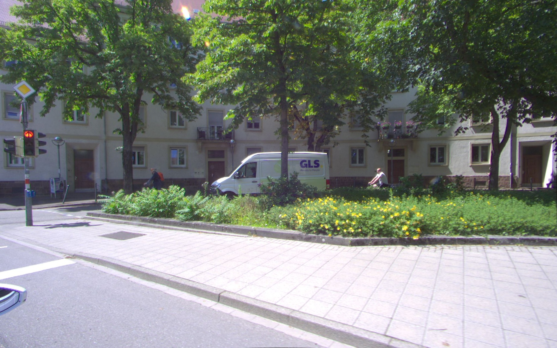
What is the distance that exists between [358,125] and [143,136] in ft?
57.9

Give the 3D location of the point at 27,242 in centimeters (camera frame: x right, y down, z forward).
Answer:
(-606, 147, 685)

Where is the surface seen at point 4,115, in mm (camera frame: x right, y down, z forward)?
(-17495, -3915, 18137)

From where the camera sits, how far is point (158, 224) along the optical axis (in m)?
8.21

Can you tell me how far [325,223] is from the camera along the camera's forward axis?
5647 millimetres

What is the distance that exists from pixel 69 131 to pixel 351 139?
21.4 metres

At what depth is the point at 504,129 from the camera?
2168 centimetres

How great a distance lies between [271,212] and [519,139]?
2345cm

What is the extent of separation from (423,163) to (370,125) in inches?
210

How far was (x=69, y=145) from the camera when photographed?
20168 mm

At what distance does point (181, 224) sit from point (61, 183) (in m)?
14.8

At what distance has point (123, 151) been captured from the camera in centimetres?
2148

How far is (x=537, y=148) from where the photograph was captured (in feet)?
74.1

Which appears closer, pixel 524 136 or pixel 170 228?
pixel 170 228

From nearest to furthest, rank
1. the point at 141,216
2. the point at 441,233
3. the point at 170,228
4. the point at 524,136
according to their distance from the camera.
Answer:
the point at 441,233
the point at 170,228
the point at 141,216
the point at 524,136

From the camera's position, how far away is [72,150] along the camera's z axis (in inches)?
804

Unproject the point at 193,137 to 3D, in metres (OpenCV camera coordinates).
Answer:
(-7.00, -3.27, 23.28)

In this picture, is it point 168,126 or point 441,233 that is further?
point 168,126

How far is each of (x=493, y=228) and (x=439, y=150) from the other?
69.0 feet

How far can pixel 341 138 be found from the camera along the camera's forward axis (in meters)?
24.7

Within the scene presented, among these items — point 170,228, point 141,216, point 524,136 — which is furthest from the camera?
point 524,136

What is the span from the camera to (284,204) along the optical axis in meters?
7.98

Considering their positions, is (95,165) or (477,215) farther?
(95,165)
